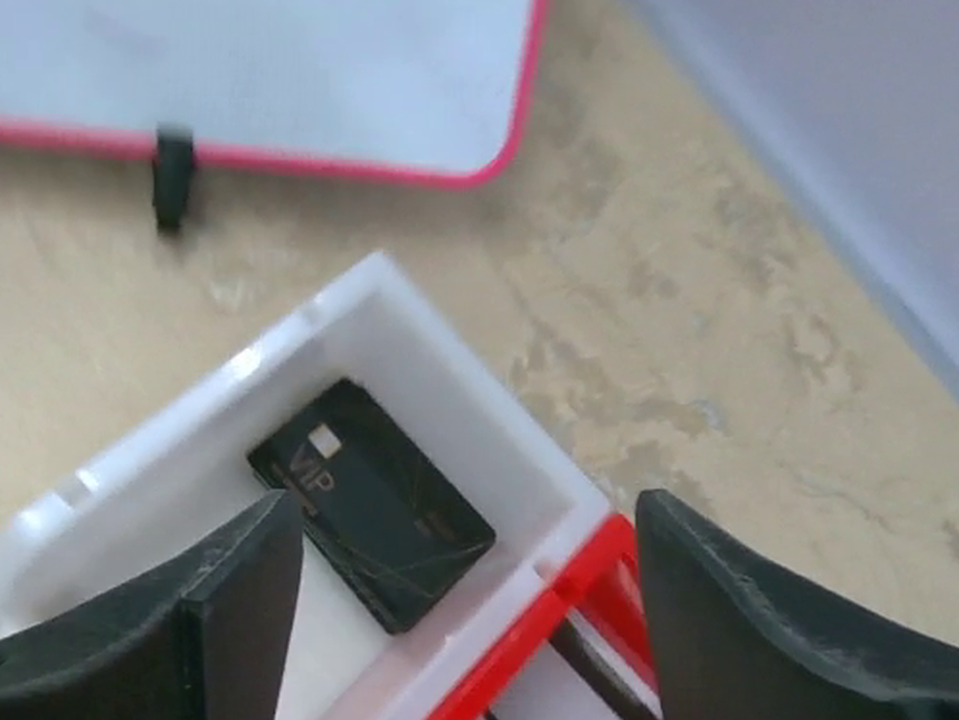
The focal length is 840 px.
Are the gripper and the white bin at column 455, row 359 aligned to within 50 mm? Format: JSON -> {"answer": false}
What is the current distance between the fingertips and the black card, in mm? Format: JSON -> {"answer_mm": 181}
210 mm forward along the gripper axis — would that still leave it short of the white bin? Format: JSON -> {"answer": false}
